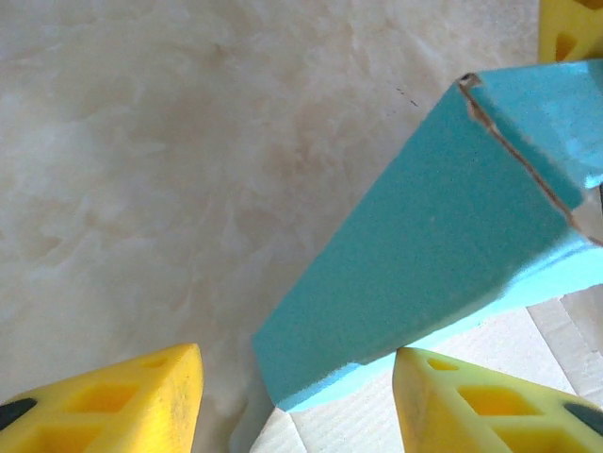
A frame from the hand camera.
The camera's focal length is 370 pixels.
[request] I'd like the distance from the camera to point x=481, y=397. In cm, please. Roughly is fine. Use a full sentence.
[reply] Point x=481, y=397 appears at a camera distance of 7 centimeters.
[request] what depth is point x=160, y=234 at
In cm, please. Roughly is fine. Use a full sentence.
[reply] The z-distance from the camera to point x=160, y=234 is 18 centimeters.
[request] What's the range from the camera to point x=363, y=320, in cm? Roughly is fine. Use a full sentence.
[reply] Point x=363, y=320 is at a depth of 9 centimeters.
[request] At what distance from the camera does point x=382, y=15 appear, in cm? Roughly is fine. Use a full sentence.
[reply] Measured from the camera, point x=382, y=15 is 32 centimeters away.
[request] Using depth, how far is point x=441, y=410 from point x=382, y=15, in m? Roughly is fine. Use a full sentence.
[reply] From point x=441, y=410 to point x=382, y=15 it is 0.34 meters.
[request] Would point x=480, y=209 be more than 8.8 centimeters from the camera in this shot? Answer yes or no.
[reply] No.
